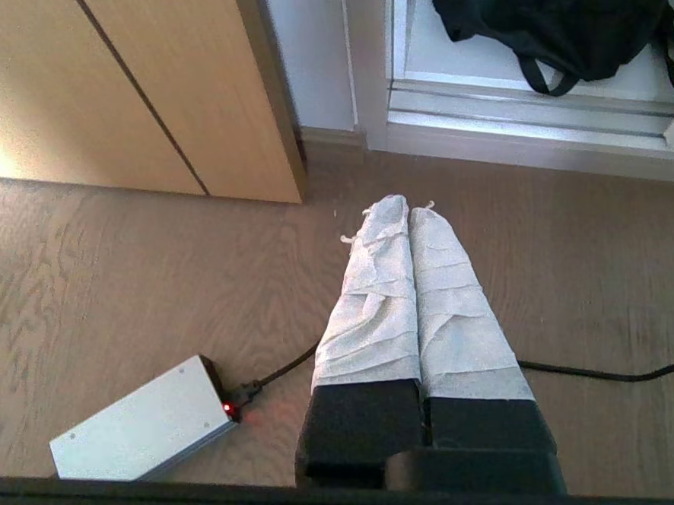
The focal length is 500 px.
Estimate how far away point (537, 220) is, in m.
0.784
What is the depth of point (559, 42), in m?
0.759
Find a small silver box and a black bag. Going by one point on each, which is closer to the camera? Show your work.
Small silver box: pixel (168, 418), depth: about 63.5 cm
Black bag: pixel (573, 9), depth: about 76.5 cm
Depths: 63.5 < 76.5
Answer: small silver box
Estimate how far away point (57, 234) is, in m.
0.817
